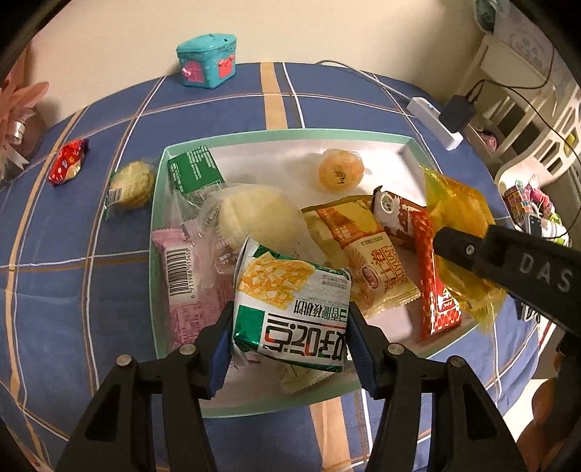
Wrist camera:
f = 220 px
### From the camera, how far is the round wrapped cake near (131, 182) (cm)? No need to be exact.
I'd say 17 centimeters.

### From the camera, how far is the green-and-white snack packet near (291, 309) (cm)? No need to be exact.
I'd say 10 centimeters.

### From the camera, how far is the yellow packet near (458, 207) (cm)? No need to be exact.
I'd say 11 centimeters.

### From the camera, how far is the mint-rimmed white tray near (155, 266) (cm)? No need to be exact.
I'd say 14 centimeters.

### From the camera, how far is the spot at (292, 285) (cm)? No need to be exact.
I'd say 10 centimeters.

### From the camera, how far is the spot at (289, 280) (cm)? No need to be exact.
I'd say 10 centimeters.

